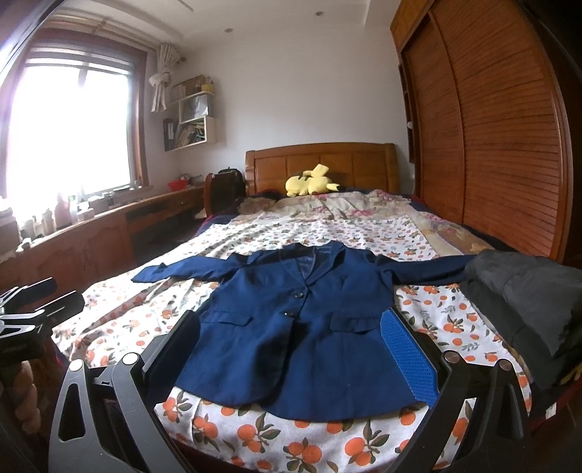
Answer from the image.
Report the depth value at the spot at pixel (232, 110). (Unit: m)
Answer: The spot at pixel (232, 110) sits about 2.031 m away.
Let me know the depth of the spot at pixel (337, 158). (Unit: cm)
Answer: Close to 196.3 cm.
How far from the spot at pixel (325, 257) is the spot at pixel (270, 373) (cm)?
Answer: Close to 52.0 cm.
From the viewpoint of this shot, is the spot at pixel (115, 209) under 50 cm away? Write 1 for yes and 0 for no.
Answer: 0
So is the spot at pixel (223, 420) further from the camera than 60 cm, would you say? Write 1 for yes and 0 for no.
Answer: 0
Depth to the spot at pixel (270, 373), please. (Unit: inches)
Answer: Roughly 12.0 in.
